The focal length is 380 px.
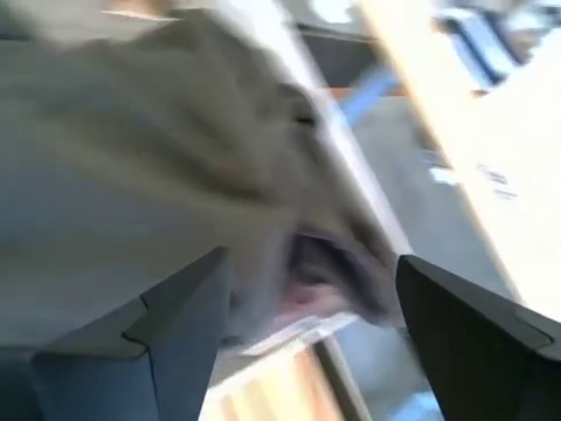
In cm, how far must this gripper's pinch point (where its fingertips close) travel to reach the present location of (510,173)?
123.4

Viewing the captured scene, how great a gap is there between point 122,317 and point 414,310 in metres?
0.068

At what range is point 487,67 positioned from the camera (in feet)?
3.810

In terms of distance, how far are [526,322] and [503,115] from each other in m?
1.377

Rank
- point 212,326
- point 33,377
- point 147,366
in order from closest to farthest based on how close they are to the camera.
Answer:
1. point 33,377
2. point 147,366
3. point 212,326

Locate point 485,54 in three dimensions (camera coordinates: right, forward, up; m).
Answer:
(0.624, 1.147, 0.474)

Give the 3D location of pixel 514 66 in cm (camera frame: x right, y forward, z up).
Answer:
(69.3, 111.4, 42.6)

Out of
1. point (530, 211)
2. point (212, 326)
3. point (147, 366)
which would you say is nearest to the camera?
point (147, 366)

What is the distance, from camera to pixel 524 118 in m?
1.185

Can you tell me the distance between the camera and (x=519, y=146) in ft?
3.991

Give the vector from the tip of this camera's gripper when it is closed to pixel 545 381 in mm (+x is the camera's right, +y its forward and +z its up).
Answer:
(28, -55, -6)

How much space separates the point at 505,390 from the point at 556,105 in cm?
135.7

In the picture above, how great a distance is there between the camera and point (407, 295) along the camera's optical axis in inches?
3.92

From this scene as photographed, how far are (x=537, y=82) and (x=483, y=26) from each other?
234 millimetres

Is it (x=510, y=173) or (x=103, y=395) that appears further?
(x=510, y=173)

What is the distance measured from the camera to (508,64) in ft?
3.667

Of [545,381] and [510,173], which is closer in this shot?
[545,381]

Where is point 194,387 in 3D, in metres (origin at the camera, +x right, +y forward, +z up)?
(-0.018, 0.078, -0.037)

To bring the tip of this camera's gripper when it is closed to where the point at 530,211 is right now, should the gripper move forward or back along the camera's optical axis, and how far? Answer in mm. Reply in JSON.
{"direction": "forward", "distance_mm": 1000}

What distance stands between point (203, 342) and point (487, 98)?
4.595 feet

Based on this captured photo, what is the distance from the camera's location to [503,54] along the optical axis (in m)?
1.118

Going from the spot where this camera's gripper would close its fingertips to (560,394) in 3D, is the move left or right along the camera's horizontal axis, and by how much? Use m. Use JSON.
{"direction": "right", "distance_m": 0.028}

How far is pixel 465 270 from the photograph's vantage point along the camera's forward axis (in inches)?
83.95

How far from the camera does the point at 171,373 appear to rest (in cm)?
6.6

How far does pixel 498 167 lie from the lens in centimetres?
110.1

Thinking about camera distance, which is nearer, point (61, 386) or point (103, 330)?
point (61, 386)
